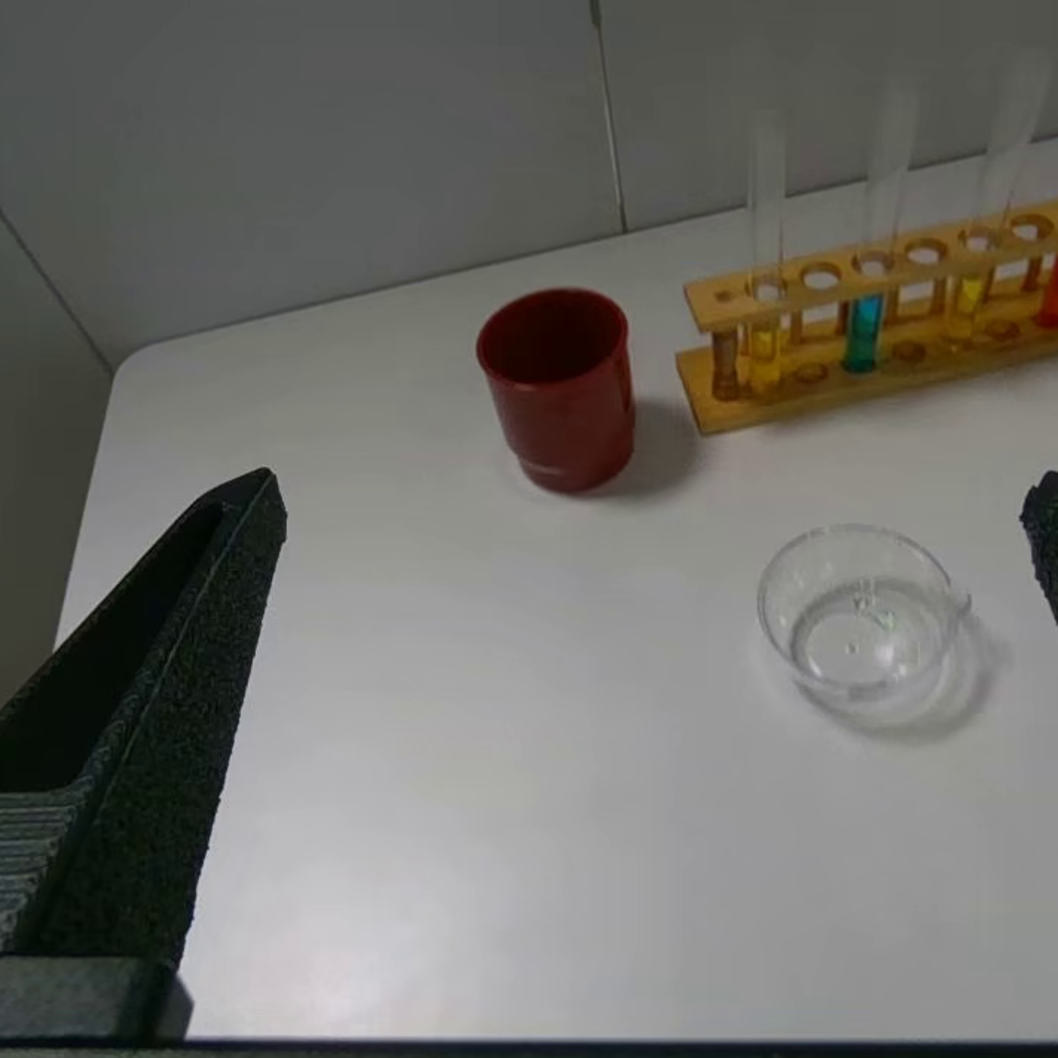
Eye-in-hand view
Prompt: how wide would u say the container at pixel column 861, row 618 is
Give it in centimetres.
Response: Approximately 10 centimetres.

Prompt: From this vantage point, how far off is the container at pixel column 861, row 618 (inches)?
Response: 18 inches from the camera.

